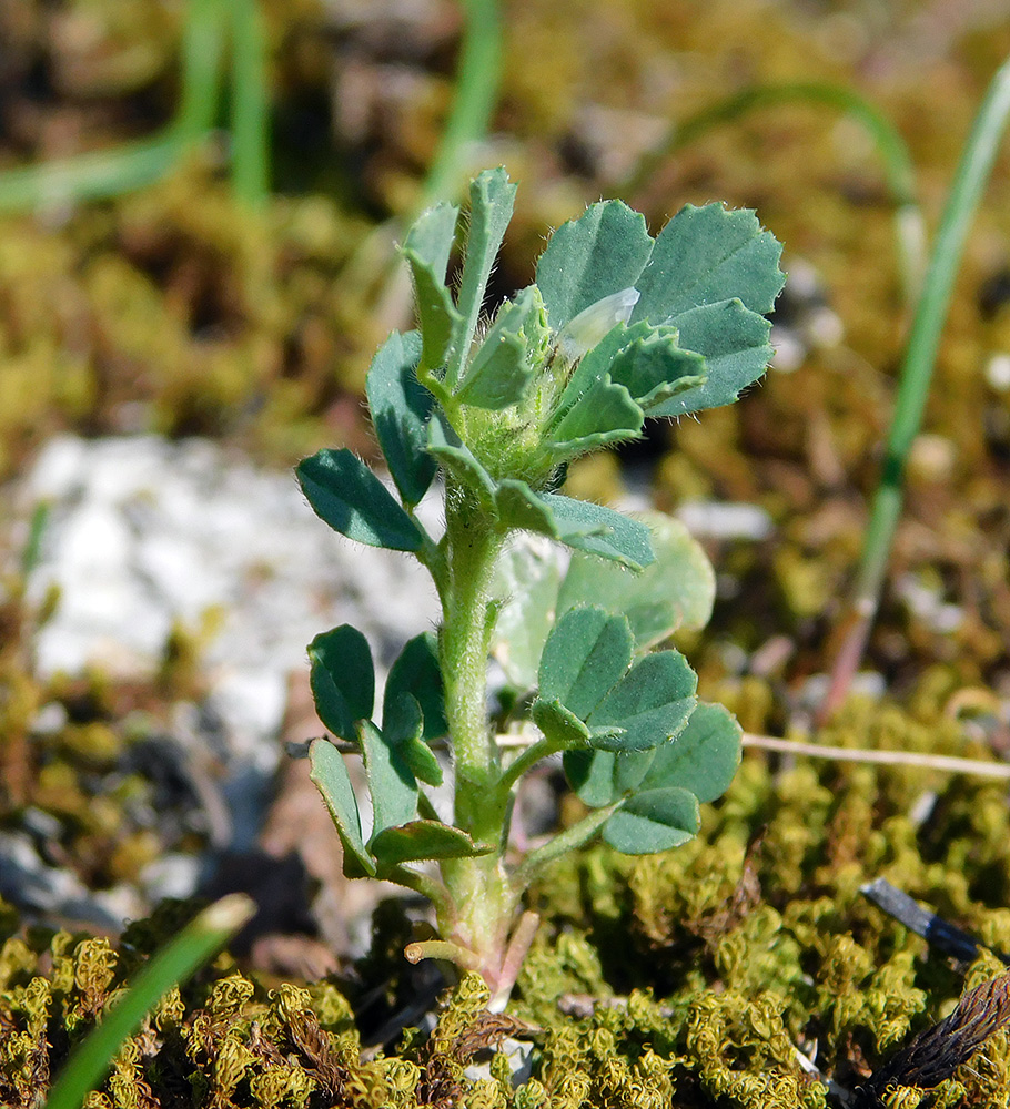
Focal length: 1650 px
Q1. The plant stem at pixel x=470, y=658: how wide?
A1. around 2 mm

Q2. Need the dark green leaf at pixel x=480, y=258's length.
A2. around 10 mm

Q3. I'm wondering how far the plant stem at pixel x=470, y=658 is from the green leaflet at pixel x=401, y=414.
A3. around 13 mm

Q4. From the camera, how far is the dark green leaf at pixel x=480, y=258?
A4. around 75 mm

